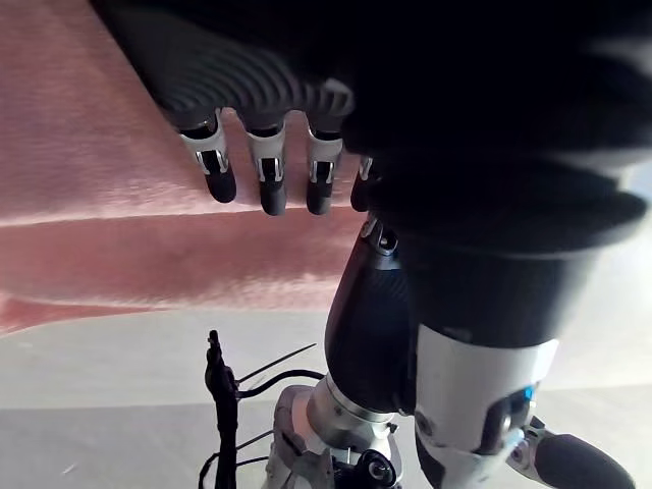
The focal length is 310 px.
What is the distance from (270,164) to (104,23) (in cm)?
8.4

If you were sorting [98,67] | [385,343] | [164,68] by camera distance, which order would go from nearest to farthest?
[164,68] → [98,67] → [385,343]

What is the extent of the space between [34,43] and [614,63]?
0.177 metres

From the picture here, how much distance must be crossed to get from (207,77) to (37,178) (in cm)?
13.5

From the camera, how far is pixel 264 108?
0.077 metres

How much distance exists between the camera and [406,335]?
15.6 centimetres

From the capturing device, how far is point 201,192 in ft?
0.489

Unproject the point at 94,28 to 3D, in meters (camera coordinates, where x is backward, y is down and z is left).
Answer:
(-0.113, -0.084, 0.089)

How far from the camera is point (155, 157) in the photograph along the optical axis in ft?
0.457

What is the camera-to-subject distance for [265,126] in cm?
12.7

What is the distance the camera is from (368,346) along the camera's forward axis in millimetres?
174

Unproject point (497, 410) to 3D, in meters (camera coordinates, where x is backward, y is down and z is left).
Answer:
(-0.099, 0.050, -0.053)

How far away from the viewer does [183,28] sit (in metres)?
0.062

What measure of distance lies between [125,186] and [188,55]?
0.359ft

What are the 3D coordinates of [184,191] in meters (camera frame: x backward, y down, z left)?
(-0.149, -0.031, 0.072)

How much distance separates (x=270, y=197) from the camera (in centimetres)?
16.1

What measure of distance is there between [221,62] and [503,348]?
87mm

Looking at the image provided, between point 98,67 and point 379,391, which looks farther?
point 379,391

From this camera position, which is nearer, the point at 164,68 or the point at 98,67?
the point at 164,68

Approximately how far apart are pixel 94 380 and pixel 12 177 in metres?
0.503

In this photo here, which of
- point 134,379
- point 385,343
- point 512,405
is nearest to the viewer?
point 512,405

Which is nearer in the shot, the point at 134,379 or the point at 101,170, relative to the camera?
the point at 101,170

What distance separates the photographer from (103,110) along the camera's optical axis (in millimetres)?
128
